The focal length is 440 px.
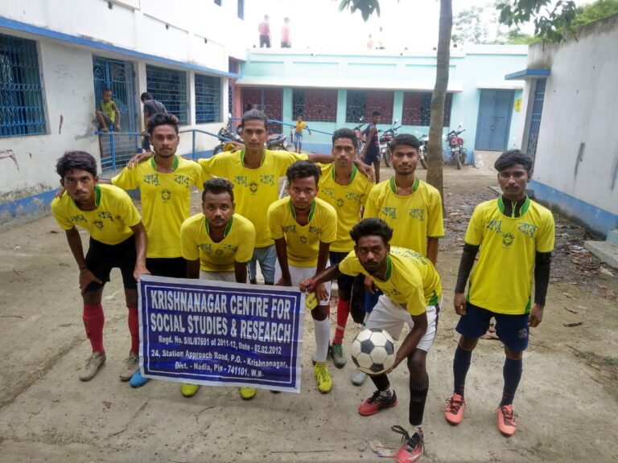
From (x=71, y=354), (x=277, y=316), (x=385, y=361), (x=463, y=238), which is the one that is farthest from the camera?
(x=463, y=238)

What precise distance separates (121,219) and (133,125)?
8370 millimetres

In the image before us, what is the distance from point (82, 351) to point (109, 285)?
1.43m

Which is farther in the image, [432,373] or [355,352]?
[432,373]

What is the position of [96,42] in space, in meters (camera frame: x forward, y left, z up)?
(7.87, 3.80, 3.39)

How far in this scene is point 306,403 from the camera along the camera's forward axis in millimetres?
2988

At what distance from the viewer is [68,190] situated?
281 cm

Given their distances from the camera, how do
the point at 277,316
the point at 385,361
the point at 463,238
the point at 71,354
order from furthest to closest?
the point at 463,238 → the point at 71,354 → the point at 277,316 → the point at 385,361

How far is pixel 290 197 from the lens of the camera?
300cm

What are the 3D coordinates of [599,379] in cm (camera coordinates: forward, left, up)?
(330, -218, -111)

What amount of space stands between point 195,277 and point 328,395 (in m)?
1.24

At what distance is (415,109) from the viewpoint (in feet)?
57.6

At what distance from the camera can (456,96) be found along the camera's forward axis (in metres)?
16.9

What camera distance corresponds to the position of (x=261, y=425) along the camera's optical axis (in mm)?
2752

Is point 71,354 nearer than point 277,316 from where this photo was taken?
No

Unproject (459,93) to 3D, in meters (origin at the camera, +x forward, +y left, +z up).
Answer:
(16.83, -5.77, 5.27)

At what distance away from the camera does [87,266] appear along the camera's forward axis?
312cm

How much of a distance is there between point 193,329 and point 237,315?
33cm

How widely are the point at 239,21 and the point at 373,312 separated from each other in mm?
16474

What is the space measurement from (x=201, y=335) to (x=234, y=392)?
0.48m

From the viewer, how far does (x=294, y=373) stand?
296 centimetres

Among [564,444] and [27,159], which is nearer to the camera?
[564,444]

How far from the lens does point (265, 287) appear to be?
9.42 ft
